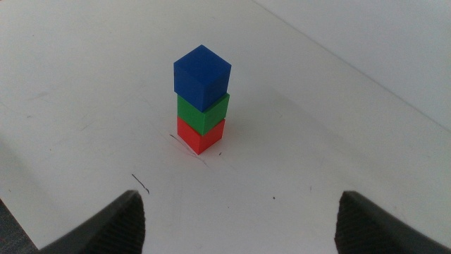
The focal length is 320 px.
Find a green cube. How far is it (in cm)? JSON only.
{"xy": [202, 121], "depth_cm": 41.6}
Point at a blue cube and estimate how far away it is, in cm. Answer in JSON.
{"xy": [201, 68], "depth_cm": 37.4}
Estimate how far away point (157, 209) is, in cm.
42.4
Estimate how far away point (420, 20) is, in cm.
51.4
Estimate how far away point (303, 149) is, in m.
0.51
